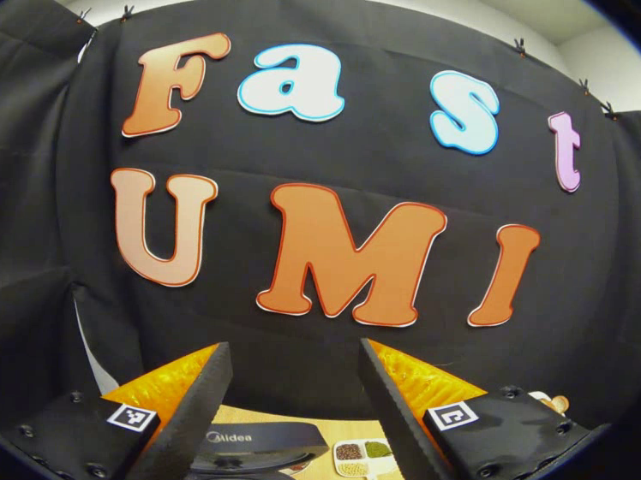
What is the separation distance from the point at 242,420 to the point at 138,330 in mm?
465

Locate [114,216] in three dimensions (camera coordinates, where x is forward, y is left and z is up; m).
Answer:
(0.617, 0.584, 0.072)

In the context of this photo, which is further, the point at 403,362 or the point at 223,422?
the point at 223,422

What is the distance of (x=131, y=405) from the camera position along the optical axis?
0.217 feet

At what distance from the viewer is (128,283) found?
647mm

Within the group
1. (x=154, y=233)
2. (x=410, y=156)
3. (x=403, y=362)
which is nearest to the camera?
(x=403, y=362)

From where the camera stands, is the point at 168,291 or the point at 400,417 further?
the point at 168,291

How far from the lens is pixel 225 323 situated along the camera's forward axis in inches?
23.74

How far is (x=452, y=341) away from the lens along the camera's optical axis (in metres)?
0.605

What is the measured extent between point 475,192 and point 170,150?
0.699 metres

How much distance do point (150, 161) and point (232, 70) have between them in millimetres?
315

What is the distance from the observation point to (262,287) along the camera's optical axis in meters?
0.572

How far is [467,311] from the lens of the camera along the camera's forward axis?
590 millimetres

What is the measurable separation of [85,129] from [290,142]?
2.107 ft

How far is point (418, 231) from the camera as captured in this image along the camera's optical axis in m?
0.543

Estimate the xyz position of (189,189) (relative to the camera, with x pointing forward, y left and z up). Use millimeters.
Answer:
(534, 281, 124)

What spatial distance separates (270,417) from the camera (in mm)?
615
